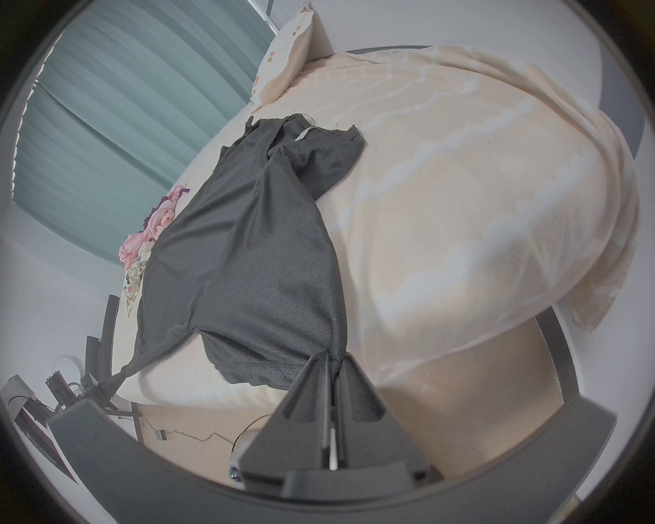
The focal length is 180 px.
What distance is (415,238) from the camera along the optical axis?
9.5 centimetres

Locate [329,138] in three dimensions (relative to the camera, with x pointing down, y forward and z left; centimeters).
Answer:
(-12.1, 15.3, -0.2)

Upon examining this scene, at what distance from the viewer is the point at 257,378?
0.368ft

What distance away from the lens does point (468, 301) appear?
76 mm

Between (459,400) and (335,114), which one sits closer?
(459,400)

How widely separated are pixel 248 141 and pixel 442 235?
36.9 centimetres

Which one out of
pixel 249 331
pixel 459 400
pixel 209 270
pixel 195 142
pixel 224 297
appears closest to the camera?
pixel 459 400

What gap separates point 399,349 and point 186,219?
409 mm

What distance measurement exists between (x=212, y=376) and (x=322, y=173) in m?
0.218

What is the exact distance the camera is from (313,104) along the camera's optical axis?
0.893 feet

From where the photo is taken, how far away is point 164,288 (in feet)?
0.852

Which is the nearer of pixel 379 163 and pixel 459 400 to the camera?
pixel 459 400

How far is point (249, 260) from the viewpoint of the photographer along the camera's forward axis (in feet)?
0.480

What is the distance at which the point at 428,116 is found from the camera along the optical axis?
122 mm

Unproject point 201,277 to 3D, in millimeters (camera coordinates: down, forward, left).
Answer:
(20, 200, 163)

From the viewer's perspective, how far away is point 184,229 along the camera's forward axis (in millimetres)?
289

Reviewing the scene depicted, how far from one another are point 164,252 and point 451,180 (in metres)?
0.510

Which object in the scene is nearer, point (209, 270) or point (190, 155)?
point (209, 270)

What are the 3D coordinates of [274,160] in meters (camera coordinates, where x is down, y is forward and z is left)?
(-0.097, 0.153, 0.051)

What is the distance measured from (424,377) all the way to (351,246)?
0.296ft

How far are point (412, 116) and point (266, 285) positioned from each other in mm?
204

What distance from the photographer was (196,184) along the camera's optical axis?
46.0 centimetres

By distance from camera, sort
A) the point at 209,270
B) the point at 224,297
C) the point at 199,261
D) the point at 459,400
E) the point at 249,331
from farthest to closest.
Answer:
the point at 199,261 → the point at 209,270 → the point at 224,297 → the point at 249,331 → the point at 459,400
